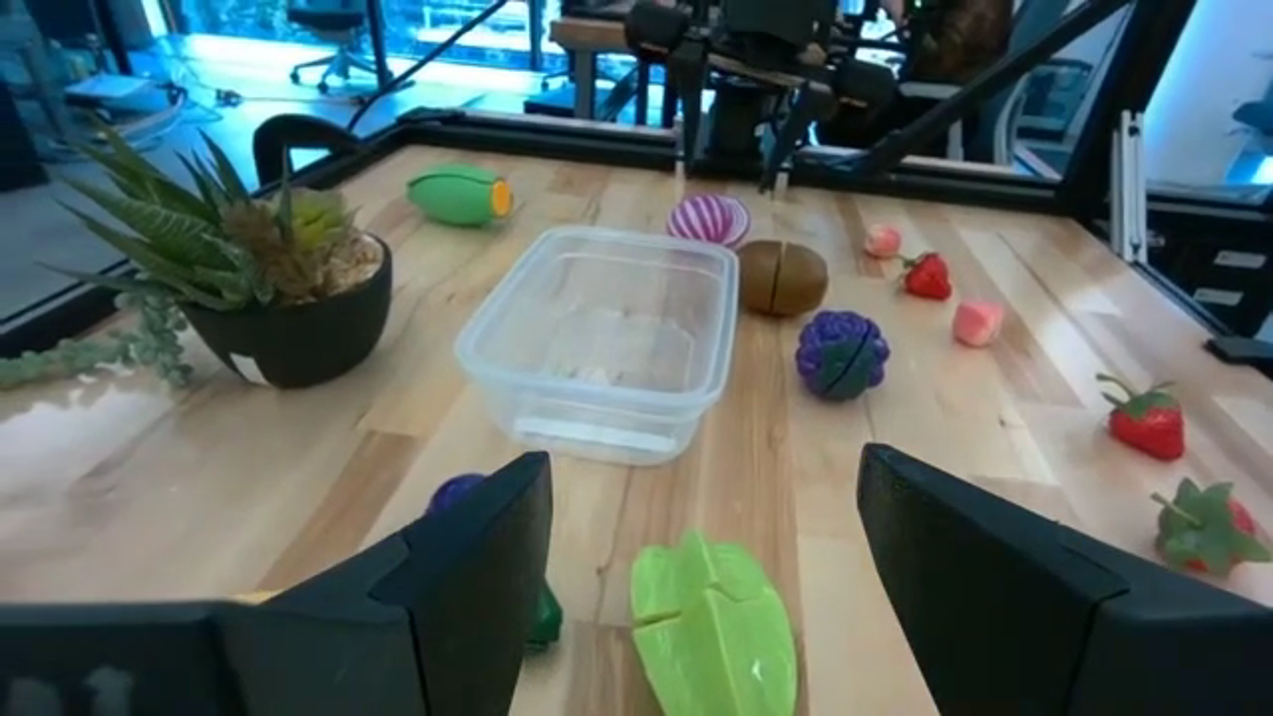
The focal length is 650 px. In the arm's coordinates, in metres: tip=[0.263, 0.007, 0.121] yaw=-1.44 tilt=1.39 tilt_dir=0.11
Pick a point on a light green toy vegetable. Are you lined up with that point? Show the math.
Light green toy vegetable: pixel (713, 639)
Where the gripper would land, going straight down: below the image
Error right in the image ≈ 0.019 m
Error up in the image ≈ 0.039 m
Image right, in the arm's axes = (cos(yaw), sin(yaw)) = (cos(-1.44), sin(-1.44)) = (0.130, -0.991)
Image up, in the arm's axes = (-sin(yaw), cos(yaw)) = (0.991, 0.130)
Move = error right × image right + error up × image up = 0.019 × (0.130, -0.991) + 0.039 × (0.991, 0.130) = (0.041, -0.014) m
New position = tip + move = (0.263, 0.007) + (0.041, -0.014) = (0.304, -0.007) m
Distance to move = √(0.041² + (-0.014)²) = 0.043 m
Lined up (within 0.02 m)? 0.043 ≥ 0.02, so no
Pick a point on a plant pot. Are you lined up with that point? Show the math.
Plant pot: pixel (289, 347)
Where the gripper would land, going straight down: below the image
Error right in the image ≈ -0.173 m
Error up in the image ≈ 0.186 m
Image right, in the arm's axes = (cos(yaw), sin(yaw)) = (cos(-1.44), sin(-1.44)) = (0.130, -0.991)
Image up, in the arm's axes = (-sin(yaw), cos(yaw)) = (0.991, 0.130)
Move = error right × image right + error up × image up = -0.173 × (0.130, -0.991) + 0.186 × (0.991, 0.130) = (0.162, 0.196) m
New position = tip + move = (0.263, 0.007) + (0.162, 0.196) = (0.425, 0.203) m
Distance to move = √(0.162² + 0.196²) = 0.254 m
Lined up (within 0.02 m)? 0.254 ≥ 0.02, so no
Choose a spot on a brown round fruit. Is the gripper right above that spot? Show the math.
Brown round fruit: pixel (784, 267)
Where the gripper would land, going straight down: below the image
Error right in the image ≈ 0.088 m
Error up in the image ≈ 0.309 m
Image right, in the arm's axes = (cos(yaw), sin(yaw)) = (cos(-1.44), sin(-1.44)) = (0.130, -0.991)
Image up, in the arm's axes = (-sin(yaw), cos(yaw)) = (0.991, 0.130)
Move = error right × image right + error up × image up = 0.088 × (0.130, -0.991) + 0.309 × (0.991, 0.130) = (0.318, -0.047) m
New position = tip + move = (0.263, 0.007) + (0.318, -0.047) = (0.581, -0.040) m
Distance to move = √(0.318² + (-0.047)²) = 0.321 m
Lined up (within 0.02 m)? 0.321 ≥ 0.02, so no
